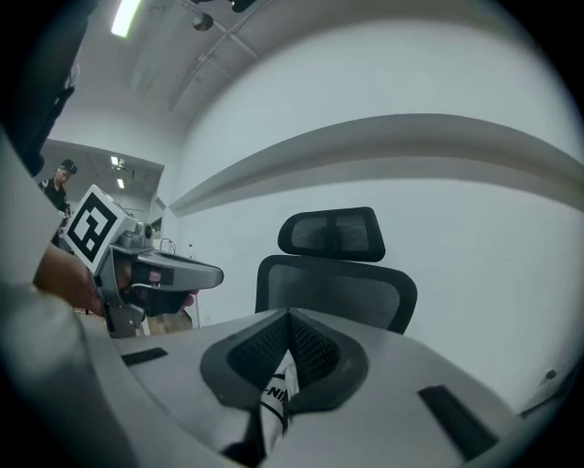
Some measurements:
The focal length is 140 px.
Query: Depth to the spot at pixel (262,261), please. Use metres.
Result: roughly 0.562 m
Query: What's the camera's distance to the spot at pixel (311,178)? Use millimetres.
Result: roughly 586 mm
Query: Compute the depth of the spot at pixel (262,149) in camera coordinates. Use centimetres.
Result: roughly 54.8 cm
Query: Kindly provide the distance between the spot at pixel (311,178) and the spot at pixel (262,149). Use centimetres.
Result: roughly 25.6 cm
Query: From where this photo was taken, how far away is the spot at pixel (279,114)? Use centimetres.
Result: roughly 50.6 cm
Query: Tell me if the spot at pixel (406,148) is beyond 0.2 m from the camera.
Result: yes
